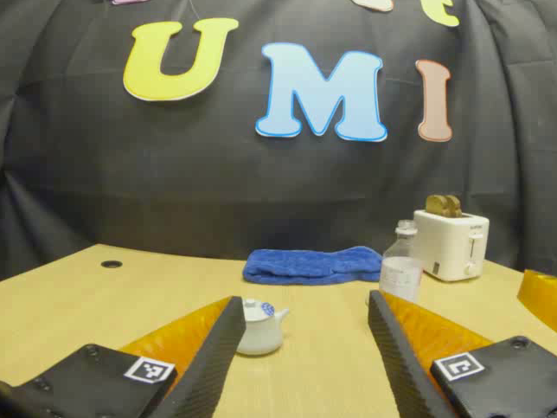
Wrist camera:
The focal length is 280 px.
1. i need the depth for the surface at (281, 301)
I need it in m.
0.511 meters
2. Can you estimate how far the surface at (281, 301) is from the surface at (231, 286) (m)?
0.123 meters
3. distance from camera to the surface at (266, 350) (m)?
0.331 meters
